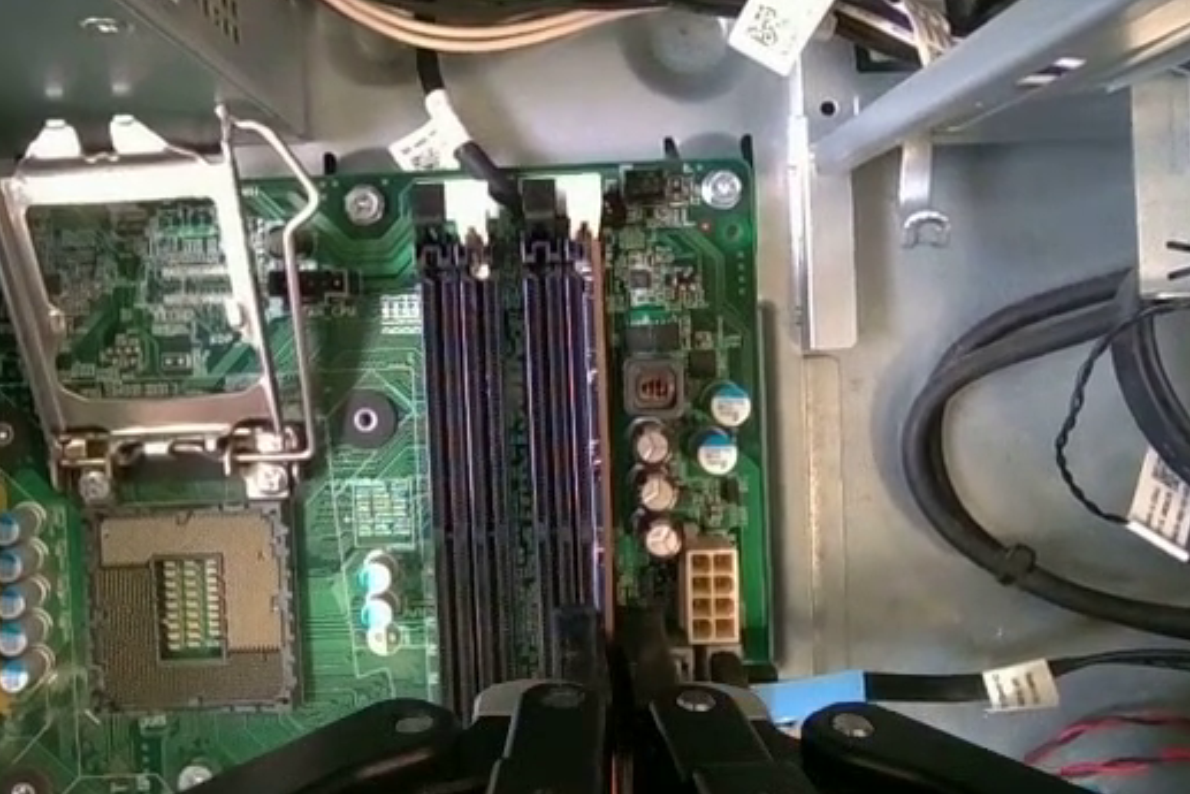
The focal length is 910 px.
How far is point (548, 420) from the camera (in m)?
0.179
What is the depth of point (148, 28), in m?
0.119
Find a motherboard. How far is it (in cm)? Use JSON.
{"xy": [491, 463], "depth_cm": 18.0}
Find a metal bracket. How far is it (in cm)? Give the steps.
Location: (235, 429)
Edges: (7, 305), (299, 302)
Size in pixels = sqrt((299 - 7)^2 + (305 - 302)^2) = 292 px
Actual size ≈ 5.3 cm
Distance = focal length * actual size / size in pixels = 910 * 5.3 / 292 = 16.5 cm
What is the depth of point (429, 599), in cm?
18.6
